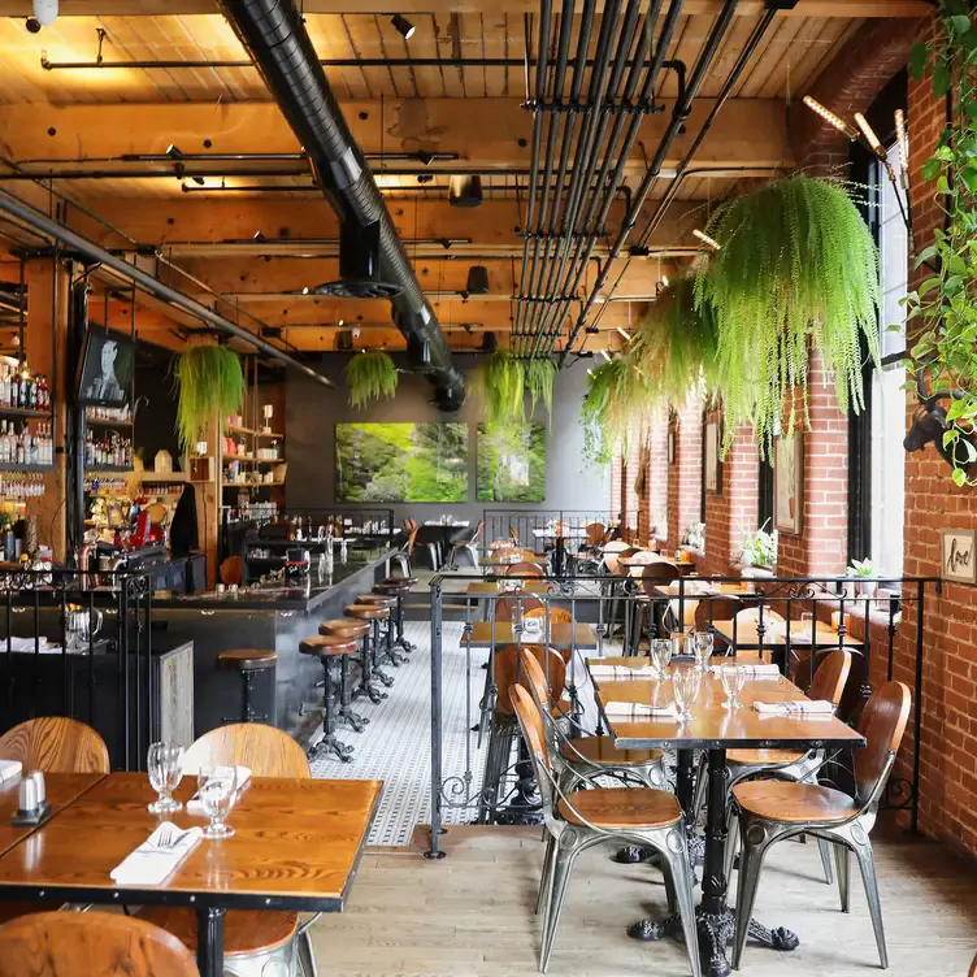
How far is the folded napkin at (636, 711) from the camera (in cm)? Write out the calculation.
Endpoints: (603, 710), (677, 712)
Physical span ~ 25.2 cm
Apparent span = sqrt((677 - 603)**2 + (712 - 710)**2) = 74 px
Focal length ~ 950 px
Distance = focal length * physical span / apparent span = 950 * 25.2 / 74 = 323.5 cm
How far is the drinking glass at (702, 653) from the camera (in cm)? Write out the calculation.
Endpoints: (704, 631), (704, 671)
Physical span ~ 15.4 cm
Apparent span = 671 - 631 = 40 px
Distance = focal length * physical span / apparent span = 950 * 15.4 / 40 = 365.8 cm
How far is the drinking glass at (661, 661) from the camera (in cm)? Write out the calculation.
Endpoints: (661, 638), (661, 679)
Physical span ~ 15.4 cm
Apparent span = 679 - 638 = 41 px
Distance = focal length * physical span / apparent span = 950 * 15.4 / 41 = 356.8 cm
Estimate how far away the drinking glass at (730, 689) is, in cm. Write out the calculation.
Endpoints: (727, 664), (734, 708)
Physical span ~ 16.2 cm
Apparent span = sqrt((734 - 727)**2 + (708 - 664)**2) = 45 px
Distance = focal length * physical span / apparent span = 950 * 16.2 / 45 = 342.0 cm
